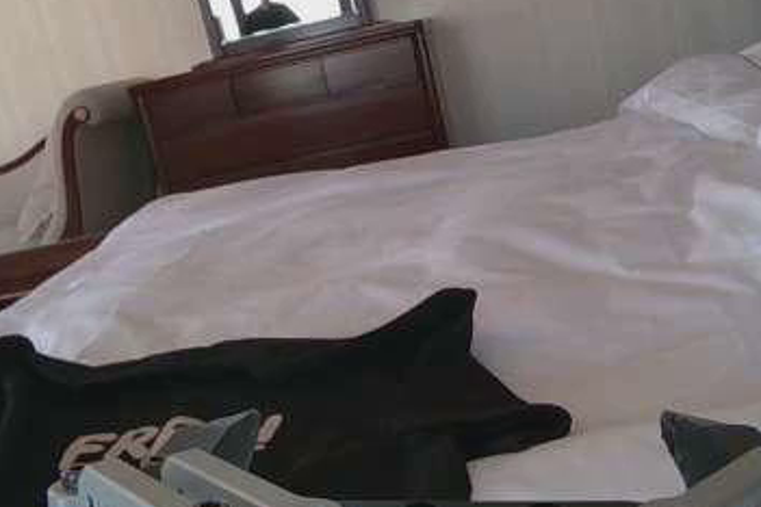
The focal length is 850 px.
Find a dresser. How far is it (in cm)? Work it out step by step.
Position in the image: (341, 98)
Endpoints: (149, 137), (434, 80)
Span in pixels = √((434 - 149)² + (137 - 80)²) = 291 px
True span ≈ 113.4 cm
Depth = focal length · true span / span in pixels = 850 · 113.4 / 291 = 331.2 cm
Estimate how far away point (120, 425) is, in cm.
69.2
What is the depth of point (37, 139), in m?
3.842
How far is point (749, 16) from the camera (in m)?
3.530
